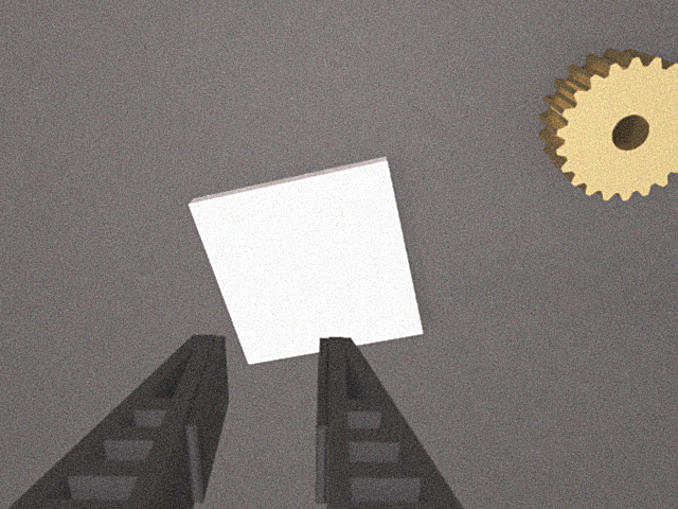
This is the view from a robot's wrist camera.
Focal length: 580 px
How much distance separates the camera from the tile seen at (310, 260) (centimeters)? Around 16.1 cm.
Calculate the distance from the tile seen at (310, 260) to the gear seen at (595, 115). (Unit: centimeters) Around 7.9 cm.
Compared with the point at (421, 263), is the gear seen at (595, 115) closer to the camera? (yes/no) Yes.
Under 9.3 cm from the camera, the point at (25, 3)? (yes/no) No.
